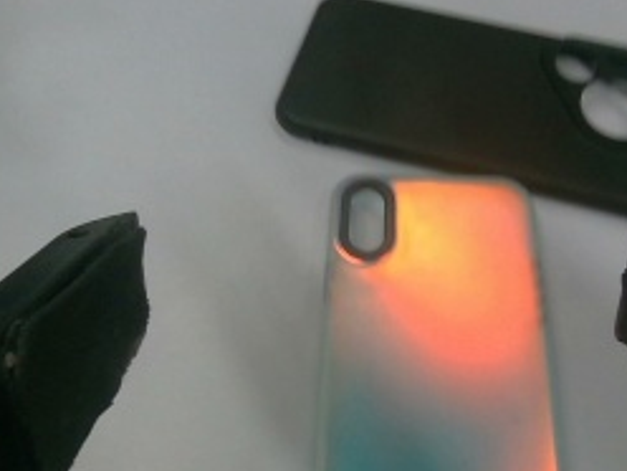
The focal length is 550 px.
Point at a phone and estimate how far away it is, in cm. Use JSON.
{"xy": [436, 408], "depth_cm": 17.1}
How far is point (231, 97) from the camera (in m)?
0.24
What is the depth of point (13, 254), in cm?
20.5
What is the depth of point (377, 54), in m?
0.23
